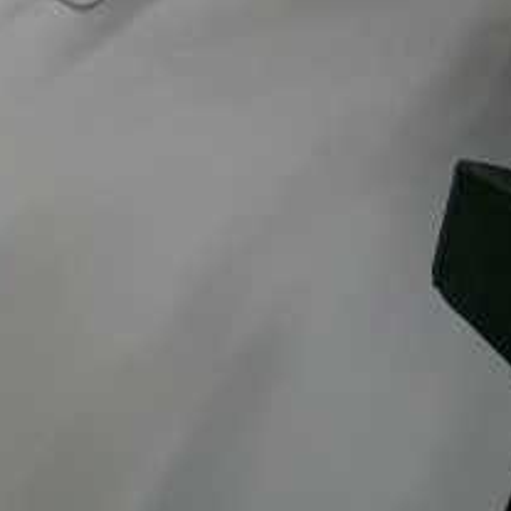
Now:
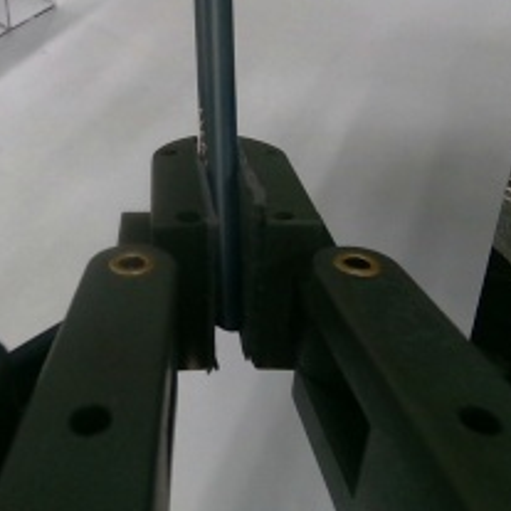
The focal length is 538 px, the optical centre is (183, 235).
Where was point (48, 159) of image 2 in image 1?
[219, 50]
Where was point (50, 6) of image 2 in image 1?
out of view
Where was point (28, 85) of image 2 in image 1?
out of view
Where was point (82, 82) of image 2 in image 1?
out of view
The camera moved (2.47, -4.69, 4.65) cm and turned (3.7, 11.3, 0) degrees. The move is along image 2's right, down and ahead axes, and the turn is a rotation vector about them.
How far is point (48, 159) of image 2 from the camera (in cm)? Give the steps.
Match in image 1: (219, 50)
Lens distortion: small
Corrected for the turn = (219, 50) rotated by (-3.7, -11.3, 0) degrees = (113, 87)
Parallax in y = 87 − 159 = -72 px
Pixels from centre = 87 − 235 = -148 px
Depth = (focal length × move down − pixels from centre × move ahead) ÷ parallax = (538 × (-4.69) − (-148) × 4.65) ÷ (-72) = (-2523.22 − (-688.2)) ÷ (-72) = -1835.02 ÷ (-72) = 25.5 cm
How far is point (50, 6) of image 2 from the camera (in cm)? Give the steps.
Match in image 1: out of view, so can't triangulate
Estimated depth ≈ 33.1 cm
